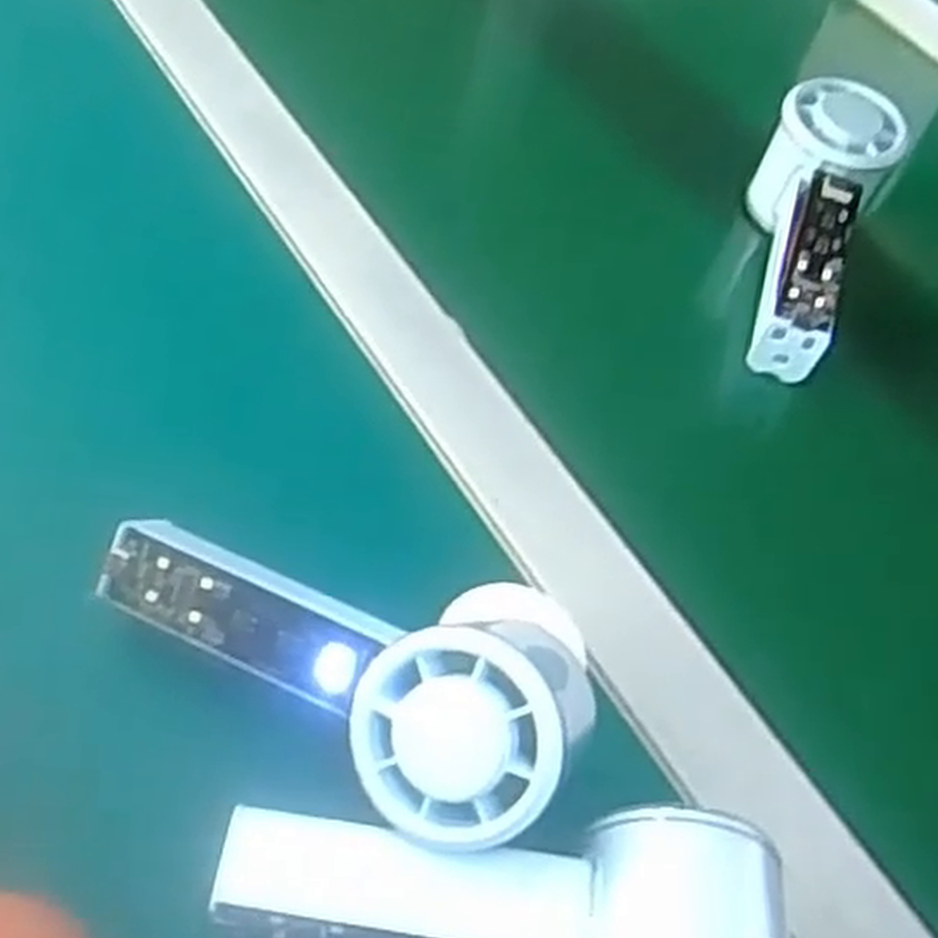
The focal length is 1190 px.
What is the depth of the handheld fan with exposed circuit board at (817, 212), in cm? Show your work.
Opposite edges: (861, 83), (749, 372)
Real size ≈ 14.0 cm
Size in pixels = √((861 − 749)² + (372 − 83)²) = 310 px
Depth = focal length × real size ÷ size in pixels = 1190 × 14.0 ÷ 310 = 53.7 cm
